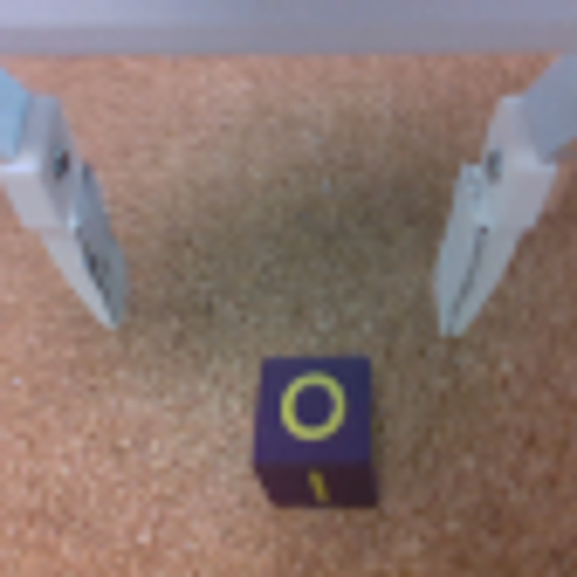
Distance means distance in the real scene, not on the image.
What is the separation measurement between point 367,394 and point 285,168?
0.495 feet

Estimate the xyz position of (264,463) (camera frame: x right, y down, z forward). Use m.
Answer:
(-0.009, 0.051, 0.210)

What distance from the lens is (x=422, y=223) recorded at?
0.30 metres

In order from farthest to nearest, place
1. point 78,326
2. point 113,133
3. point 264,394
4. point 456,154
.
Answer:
point 113,133 > point 456,154 > point 78,326 > point 264,394

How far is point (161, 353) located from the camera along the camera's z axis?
11.16 inches

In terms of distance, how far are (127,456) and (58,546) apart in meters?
0.04

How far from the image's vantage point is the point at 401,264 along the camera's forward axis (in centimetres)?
29.0

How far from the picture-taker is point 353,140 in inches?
13.44

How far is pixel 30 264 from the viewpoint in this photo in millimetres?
326

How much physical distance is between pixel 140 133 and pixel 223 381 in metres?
0.16

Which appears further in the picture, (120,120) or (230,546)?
(120,120)

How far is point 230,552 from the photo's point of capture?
0.23m

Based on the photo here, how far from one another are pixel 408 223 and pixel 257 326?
3.07 inches

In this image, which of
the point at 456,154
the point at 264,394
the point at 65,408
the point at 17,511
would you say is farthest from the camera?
the point at 456,154

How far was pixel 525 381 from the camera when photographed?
250 mm

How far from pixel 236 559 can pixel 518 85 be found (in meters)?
0.25

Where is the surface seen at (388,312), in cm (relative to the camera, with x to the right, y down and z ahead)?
(3.5, 0.9, 27.7)

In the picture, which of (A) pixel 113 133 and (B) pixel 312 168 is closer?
(B) pixel 312 168

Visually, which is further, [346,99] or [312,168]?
[346,99]

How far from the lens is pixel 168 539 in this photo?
0.24 metres

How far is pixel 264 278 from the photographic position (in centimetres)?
29.8

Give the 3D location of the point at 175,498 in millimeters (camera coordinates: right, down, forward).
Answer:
(-41, 71, 246)

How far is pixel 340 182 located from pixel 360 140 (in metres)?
0.03
